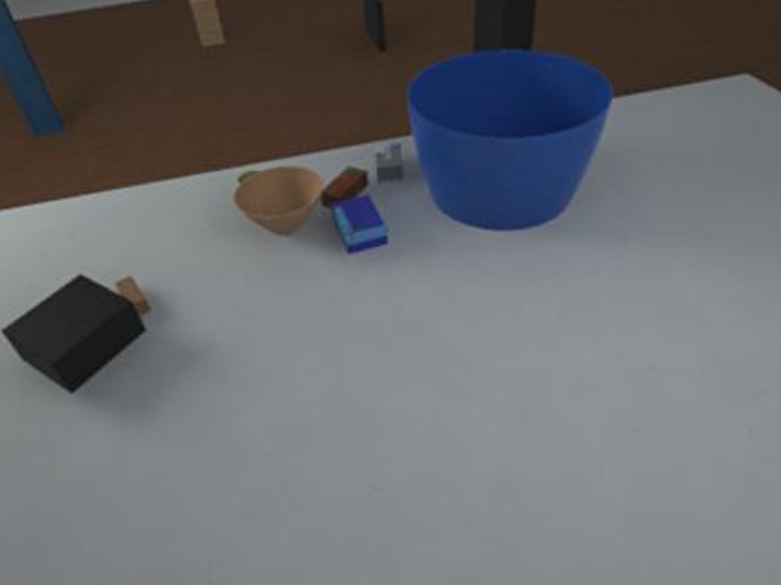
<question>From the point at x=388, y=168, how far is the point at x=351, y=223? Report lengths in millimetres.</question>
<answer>145</answer>
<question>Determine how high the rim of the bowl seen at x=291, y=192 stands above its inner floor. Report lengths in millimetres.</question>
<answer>54</answer>
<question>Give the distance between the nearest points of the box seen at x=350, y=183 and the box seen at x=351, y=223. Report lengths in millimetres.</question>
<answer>18</answer>
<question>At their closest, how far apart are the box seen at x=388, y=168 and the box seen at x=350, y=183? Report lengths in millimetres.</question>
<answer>14</answer>
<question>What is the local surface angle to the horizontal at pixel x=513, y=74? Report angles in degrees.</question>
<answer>84</answer>
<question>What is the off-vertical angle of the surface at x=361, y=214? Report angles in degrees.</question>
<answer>90</answer>
